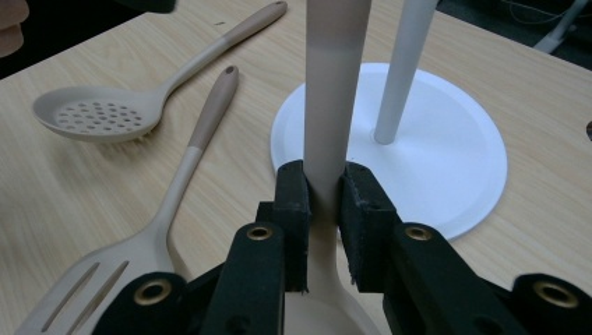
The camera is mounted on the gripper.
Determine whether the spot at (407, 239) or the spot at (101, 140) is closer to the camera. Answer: spot at (407, 239)
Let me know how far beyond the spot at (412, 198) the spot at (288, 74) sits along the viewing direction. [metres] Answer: 0.108
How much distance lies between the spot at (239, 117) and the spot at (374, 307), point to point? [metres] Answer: 0.215
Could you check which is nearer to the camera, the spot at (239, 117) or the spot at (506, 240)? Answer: spot at (506, 240)
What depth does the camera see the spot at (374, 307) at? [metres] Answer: 0.208
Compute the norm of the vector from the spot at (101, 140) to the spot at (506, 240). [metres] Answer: 0.337
